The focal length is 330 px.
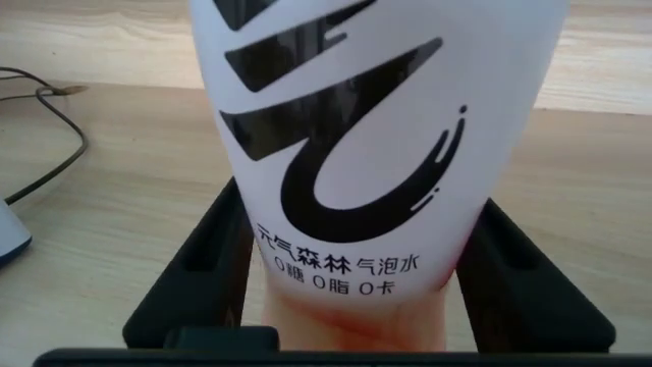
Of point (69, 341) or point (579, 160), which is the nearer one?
point (69, 341)

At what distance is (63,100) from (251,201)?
1.853 feet

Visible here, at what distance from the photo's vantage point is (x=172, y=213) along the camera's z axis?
0.259m

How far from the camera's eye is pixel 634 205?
25.5 cm

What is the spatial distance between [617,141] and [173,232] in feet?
1.343

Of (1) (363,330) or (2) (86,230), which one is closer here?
(1) (363,330)

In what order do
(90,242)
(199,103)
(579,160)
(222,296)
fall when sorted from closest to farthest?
(222,296)
(90,242)
(579,160)
(199,103)

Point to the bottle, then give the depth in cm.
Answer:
(357, 152), 5.7 cm

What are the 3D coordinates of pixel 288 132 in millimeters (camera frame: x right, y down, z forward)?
(-6, -9, 57)

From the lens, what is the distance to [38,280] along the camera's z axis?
20.5 centimetres

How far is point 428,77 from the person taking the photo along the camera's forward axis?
0.164 feet

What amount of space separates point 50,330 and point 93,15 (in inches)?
18.79

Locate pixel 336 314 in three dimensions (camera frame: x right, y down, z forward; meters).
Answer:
(0.003, 0.033, 0.086)

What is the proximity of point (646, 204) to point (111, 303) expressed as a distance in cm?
38.0

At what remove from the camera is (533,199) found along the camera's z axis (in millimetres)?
265

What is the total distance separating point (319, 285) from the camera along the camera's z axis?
80 millimetres

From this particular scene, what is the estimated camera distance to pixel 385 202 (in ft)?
0.207

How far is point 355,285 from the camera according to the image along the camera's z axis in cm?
7.7
